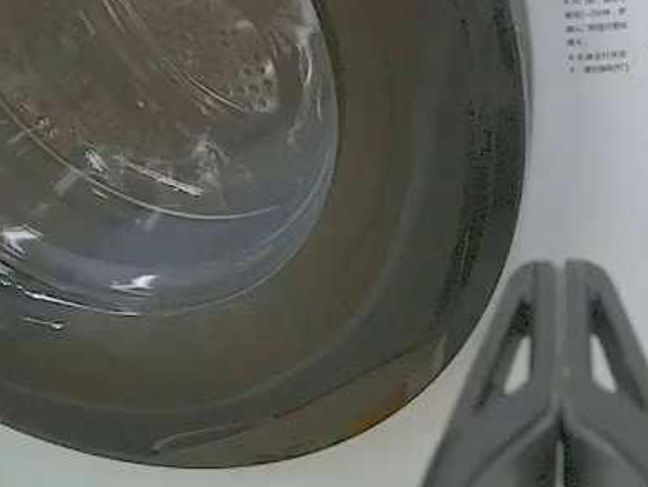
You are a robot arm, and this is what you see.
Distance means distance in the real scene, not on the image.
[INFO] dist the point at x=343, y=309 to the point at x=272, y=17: 16.5cm.
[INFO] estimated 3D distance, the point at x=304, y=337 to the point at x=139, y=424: 13.7cm.
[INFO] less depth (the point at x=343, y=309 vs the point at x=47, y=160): The point at x=343, y=309.
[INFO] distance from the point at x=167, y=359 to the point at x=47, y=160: 15.9cm.
